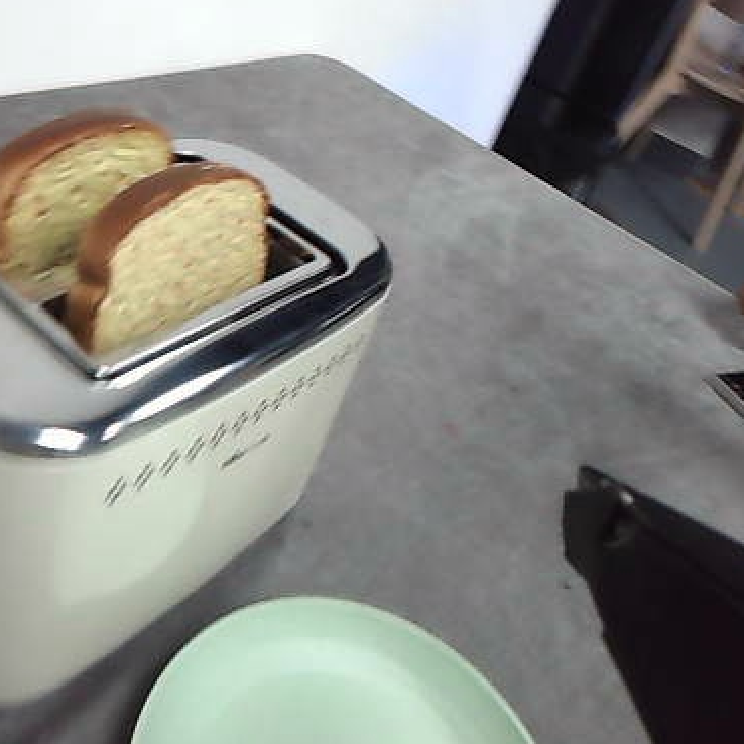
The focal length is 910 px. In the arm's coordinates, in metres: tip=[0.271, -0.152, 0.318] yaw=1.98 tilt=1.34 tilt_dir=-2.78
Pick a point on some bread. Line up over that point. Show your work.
Bread: at (176, 257)
Spot straight below the gripper: below the image
Gap right in the image ≈ -0.015 m
Gap up in the image ≈ 0.235 m
Image right, in the arm's axes = (cos(yaw), sin(yaw)) = (cos(1.98), sin(1.98)) = (-0.398, 0.917)
Image up, in the arm's axes = (-sin(yaw), cos(yaw)) = (-0.917, -0.398)
Move = gap right · image right + gap up · image up = -0.015 · (-0.398, 0.917) + 0.235 · (-0.917, -0.398) = (-0.210, -0.107) m
Target = tip + move = (0.271, -0.152) + (-0.210, -0.107) = (0.061, -0.259) m
Length of the move = √((-0.210)² + (-0.107)²) = 0.236 m
Lined up before the move (within 0.02 m)? 0.236 ≥ 0.02, so no
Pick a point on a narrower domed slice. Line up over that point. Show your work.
Narrower domed slice: at (65, 184)
Spot straight below the gripper: below the image
Gap right in the image ≈ -0.066 m
Gap up in the image ≈ 0.263 m
Image right, in the arm's axes = (cos(yaw), sin(yaw)) = (cos(1.98), sin(1.98)) = (-0.398, 0.917)
Image up, in the arm's axes = (-sin(yaw), cos(yaw)) = (-0.917, -0.398)
Move = gap right · image right + gap up · image up = -0.066 · (-0.398, 0.917) + 0.263 · (-0.917, -0.398) = (-0.215, -0.165) m
Target = tip + move = (0.271, -0.152) + (-0.215, -0.165) = (0.056, -0.317) m
Length of the move = √((-0.215)² + (-0.165)²) = 0.271 m
Lined up before the move (within 0.02 m)? 0.271 ≥ 0.02, so no
